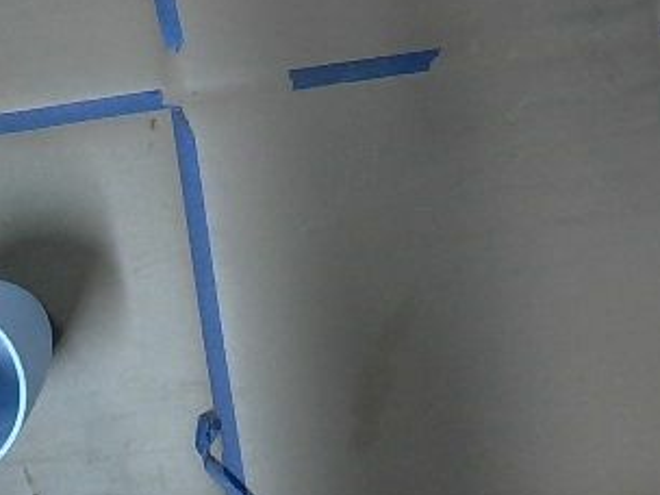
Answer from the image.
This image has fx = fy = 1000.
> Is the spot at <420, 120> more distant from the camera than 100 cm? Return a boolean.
False
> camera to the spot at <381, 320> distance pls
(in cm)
51.2 cm
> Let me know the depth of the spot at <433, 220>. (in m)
0.505 m
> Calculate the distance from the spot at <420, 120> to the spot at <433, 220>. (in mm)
50 mm
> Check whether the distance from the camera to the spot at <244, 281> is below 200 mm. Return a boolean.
False
